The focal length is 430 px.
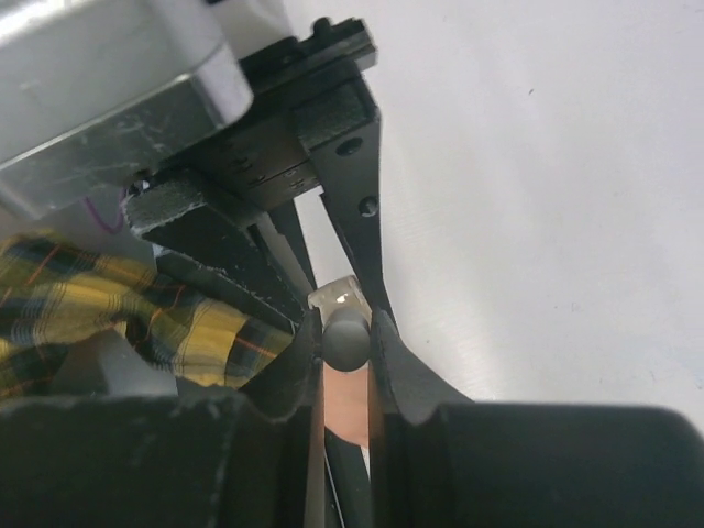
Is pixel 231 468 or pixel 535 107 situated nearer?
pixel 231 468

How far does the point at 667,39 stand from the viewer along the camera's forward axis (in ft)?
1.42

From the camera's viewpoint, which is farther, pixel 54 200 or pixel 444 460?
pixel 54 200

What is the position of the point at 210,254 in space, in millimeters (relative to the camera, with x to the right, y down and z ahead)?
(-44, -5, 133)

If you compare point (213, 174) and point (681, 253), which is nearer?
point (213, 174)

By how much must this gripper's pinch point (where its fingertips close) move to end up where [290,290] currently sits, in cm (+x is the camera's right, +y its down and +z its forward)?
(-2.2, -0.9, 1.3)

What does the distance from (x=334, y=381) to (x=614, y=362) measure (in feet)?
0.82

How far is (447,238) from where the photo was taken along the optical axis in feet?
1.40

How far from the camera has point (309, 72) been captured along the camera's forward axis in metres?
0.11

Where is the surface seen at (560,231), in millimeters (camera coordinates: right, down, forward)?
(200, -37, 411)

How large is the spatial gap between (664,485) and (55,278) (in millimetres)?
482

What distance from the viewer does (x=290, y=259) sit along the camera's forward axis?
181 millimetres

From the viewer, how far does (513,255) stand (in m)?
0.41

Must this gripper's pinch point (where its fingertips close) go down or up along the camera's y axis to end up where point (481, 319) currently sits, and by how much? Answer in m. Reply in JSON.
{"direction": "down", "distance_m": 0.030}

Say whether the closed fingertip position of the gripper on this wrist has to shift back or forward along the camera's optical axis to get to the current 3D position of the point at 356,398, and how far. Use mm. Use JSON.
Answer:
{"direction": "forward", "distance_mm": 226}

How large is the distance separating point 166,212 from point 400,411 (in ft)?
0.26

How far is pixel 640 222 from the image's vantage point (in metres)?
0.40

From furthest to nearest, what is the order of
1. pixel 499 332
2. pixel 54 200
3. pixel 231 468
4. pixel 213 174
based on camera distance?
1. pixel 499 332
2. pixel 213 174
3. pixel 54 200
4. pixel 231 468

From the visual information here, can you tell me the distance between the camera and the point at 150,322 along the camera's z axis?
383 millimetres

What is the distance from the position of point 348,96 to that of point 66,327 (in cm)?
35.8

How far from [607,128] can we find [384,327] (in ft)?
1.38

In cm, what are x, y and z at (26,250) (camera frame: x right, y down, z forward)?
(-32.1, -1.9, 41.7)

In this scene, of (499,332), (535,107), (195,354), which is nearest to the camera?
(195,354)

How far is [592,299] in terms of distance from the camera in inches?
15.54

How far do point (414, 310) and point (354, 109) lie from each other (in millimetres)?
324

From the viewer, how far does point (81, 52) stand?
52mm

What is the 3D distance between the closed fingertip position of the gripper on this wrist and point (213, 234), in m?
0.05
